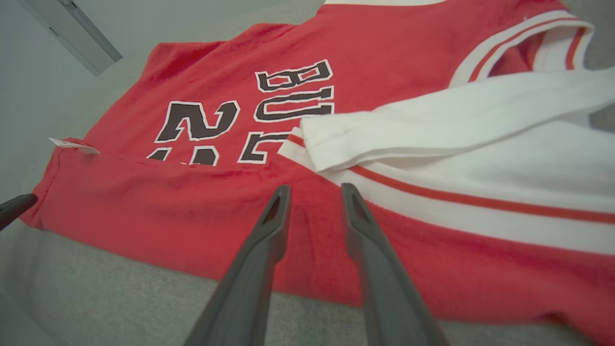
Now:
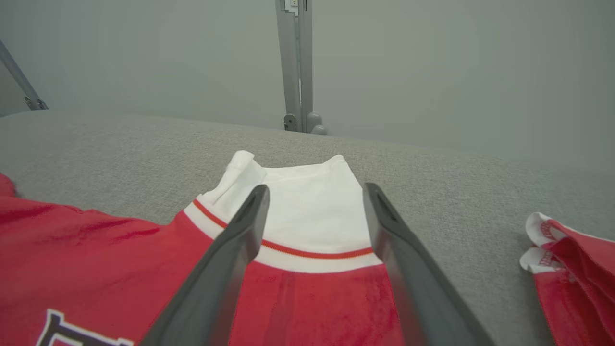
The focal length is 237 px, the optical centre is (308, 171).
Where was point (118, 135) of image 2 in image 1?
[227, 21]
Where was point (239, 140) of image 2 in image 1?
out of view
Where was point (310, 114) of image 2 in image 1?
out of view
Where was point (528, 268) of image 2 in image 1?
out of view
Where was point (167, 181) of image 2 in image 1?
[290, 18]
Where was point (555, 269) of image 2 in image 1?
out of view
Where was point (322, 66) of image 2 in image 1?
out of view
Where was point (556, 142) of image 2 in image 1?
out of view
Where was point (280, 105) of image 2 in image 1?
out of view
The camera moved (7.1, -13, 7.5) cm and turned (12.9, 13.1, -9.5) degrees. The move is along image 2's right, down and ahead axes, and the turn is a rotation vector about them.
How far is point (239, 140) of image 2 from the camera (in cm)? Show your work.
Match in image 1: out of view, so can't triangulate
Estimated depth ~ 29.5 cm
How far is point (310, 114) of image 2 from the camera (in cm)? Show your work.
Match in image 1: out of view, so can't triangulate
Estimated depth ~ 62.7 cm
